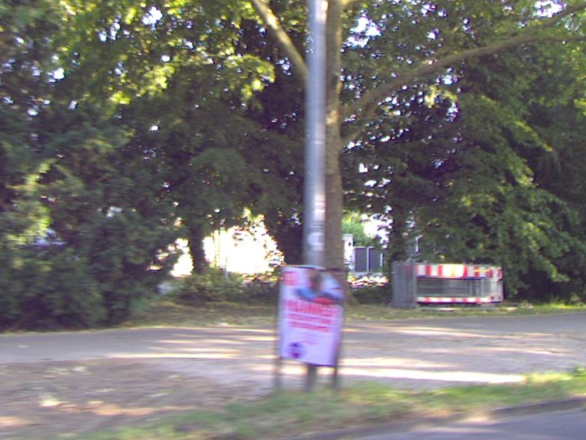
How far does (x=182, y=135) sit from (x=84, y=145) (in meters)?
5.79

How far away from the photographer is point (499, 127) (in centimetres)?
2419

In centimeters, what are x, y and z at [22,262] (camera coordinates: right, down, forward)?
(-433, 65, 1233)

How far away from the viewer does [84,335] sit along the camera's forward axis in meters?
14.2

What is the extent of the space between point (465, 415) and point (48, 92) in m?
10.4

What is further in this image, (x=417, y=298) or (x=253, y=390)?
(x=417, y=298)

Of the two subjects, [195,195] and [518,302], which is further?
[518,302]

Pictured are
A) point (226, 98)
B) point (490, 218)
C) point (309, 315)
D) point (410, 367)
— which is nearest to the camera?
point (309, 315)

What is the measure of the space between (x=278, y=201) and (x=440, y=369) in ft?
31.3

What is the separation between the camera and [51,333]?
13.2 metres

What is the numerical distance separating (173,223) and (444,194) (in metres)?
12.8

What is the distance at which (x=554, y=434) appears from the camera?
812 cm

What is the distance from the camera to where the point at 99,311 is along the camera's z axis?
14131 millimetres

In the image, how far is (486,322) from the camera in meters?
18.6

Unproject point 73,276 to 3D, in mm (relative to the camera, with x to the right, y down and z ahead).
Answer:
(-3671, 916, 13051)

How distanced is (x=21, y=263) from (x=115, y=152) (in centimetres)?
281

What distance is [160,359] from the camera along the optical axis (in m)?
11.3

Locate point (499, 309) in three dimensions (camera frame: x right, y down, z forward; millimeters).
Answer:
(5373, 2309, 23008)

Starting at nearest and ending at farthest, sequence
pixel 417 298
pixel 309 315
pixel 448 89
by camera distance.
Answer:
pixel 309 315 → pixel 417 298 → pixel 448 89

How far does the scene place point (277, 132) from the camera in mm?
24287

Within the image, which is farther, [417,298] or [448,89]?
[448,89]

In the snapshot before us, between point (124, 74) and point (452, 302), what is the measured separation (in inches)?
392

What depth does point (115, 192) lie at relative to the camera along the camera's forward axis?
47.6ft
